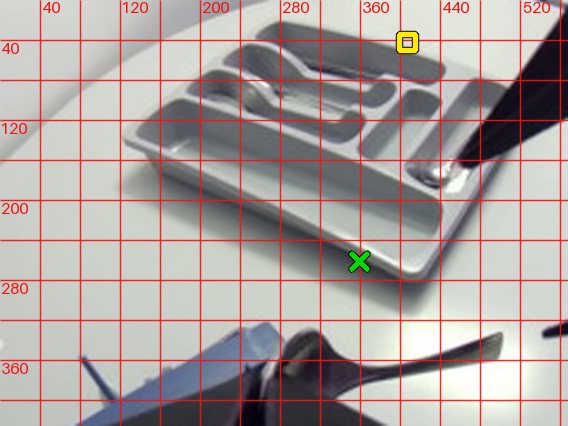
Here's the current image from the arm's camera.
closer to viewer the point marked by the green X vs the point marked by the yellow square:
point marked by the green X
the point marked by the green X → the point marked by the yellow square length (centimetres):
38.6
